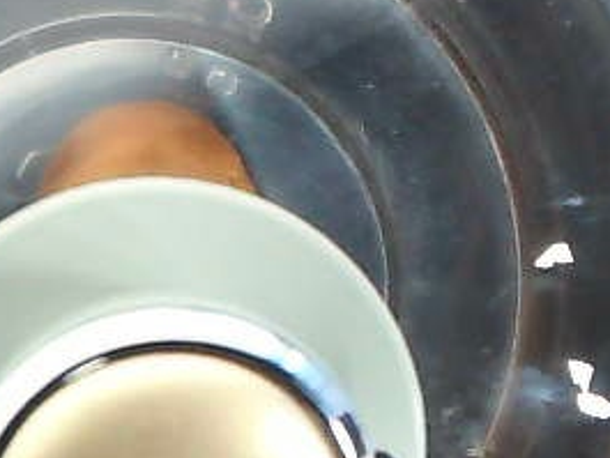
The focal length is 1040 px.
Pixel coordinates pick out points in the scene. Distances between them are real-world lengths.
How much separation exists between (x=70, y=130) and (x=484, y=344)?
11.4cm

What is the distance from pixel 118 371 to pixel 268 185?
163 millimetres

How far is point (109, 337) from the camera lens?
4.05 inches

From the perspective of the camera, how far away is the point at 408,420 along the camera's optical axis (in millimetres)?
132

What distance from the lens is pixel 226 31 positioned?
0.26 m

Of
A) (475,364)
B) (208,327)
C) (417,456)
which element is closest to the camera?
(208,327)

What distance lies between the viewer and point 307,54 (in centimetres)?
25.7

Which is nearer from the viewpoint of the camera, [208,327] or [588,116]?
[208,327]

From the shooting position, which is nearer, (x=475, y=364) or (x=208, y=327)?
(x=208, y=327)

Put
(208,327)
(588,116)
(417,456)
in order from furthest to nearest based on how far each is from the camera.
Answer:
(588,116) → (417,456) → (208,327)

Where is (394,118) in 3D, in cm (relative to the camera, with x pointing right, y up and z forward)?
(2.2, 2.7, 26.0)

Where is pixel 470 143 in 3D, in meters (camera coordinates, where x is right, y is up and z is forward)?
(0.039, 0.020, 0.255)

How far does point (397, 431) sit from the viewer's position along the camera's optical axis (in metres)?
0.13

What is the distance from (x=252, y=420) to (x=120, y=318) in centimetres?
1.7

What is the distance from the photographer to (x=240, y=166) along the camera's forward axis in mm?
224

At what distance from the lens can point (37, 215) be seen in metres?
0.12

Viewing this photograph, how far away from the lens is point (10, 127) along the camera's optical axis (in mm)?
251

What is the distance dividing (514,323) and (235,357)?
0.535ft

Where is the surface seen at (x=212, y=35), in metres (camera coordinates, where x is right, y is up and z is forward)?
(-0.022, 0.047, 0.255)

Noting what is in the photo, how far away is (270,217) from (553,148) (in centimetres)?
12.2

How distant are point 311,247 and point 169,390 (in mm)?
32

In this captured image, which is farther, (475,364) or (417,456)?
(475,364)

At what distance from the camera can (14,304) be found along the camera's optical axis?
120mm
